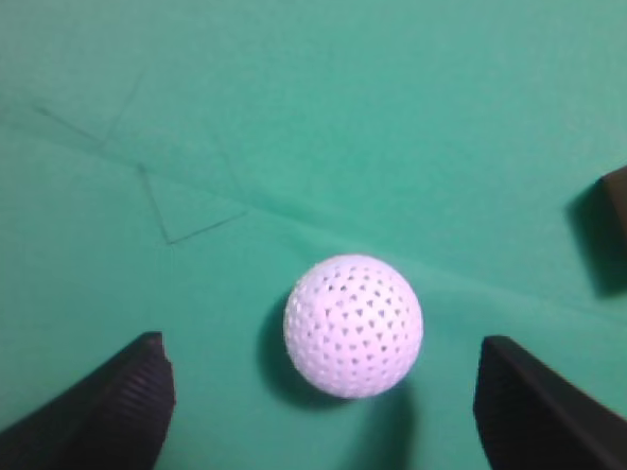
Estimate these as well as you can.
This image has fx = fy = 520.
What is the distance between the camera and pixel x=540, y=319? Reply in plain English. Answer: Estimated at 0.146 m.
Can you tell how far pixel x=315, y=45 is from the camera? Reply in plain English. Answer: Maybe 0.162 m.
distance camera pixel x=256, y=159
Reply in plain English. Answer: It's 0.163 m away.
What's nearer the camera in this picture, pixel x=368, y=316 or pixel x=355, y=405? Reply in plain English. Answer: Pixel x=368, y=316 is closest.
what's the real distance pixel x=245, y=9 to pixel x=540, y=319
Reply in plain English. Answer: About 0.130 m apart.
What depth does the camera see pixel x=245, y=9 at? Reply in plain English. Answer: 0.167 m or so.
